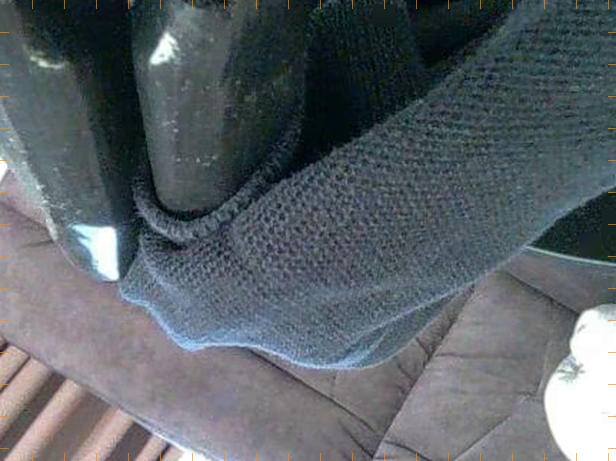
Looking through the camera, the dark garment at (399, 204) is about 6.3 cm away.
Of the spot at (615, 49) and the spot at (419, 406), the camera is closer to the spot at (615, 49).
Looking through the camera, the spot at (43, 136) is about 5.8 cm away.
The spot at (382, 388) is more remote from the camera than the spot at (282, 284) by 81.8 cm.
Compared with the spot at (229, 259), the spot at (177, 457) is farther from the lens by 98.6 cm.
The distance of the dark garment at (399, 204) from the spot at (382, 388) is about 86.4 cm.
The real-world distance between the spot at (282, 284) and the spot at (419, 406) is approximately 86.1 cm.
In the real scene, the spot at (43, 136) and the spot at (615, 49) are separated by 6.1 cm, point to point.
